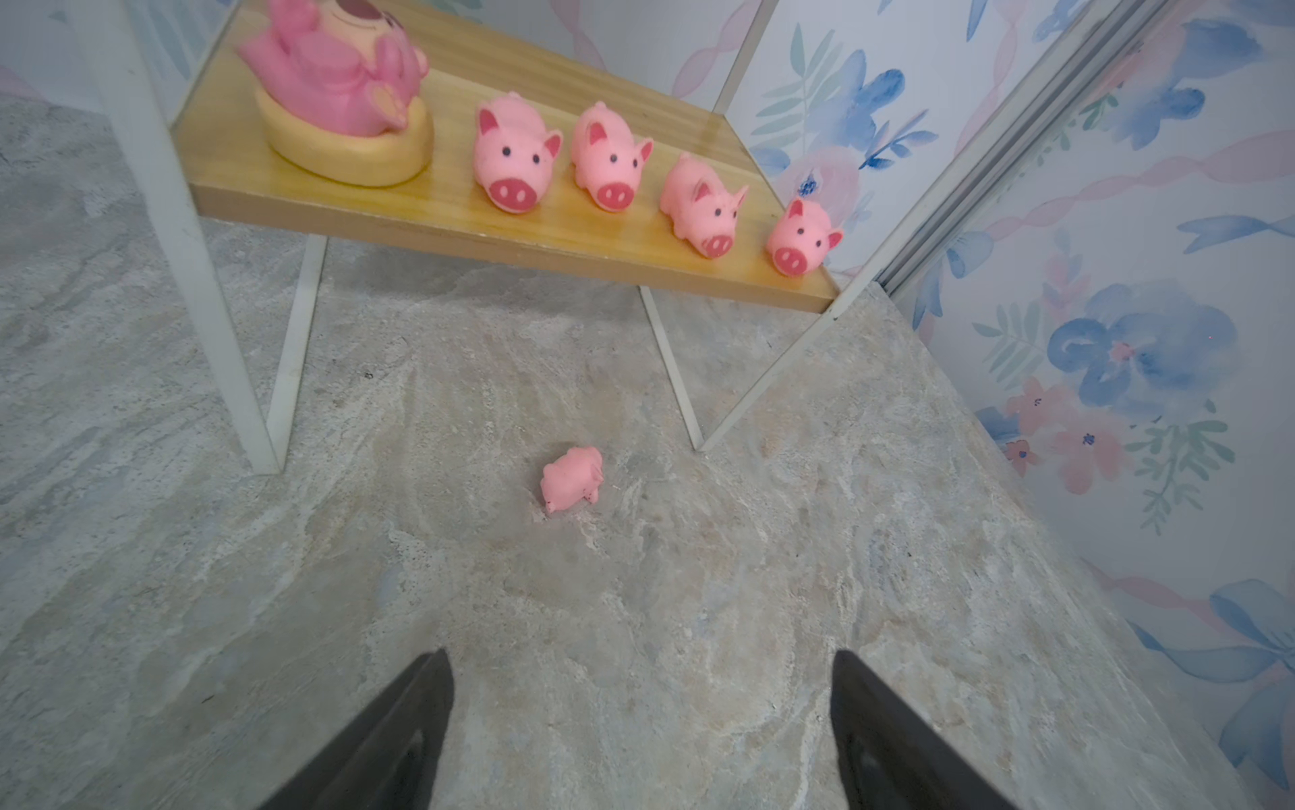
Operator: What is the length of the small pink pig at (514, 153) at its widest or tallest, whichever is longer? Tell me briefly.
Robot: 45 millimeters, roughly.
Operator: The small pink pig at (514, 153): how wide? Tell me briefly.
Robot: About 31 millimeters.
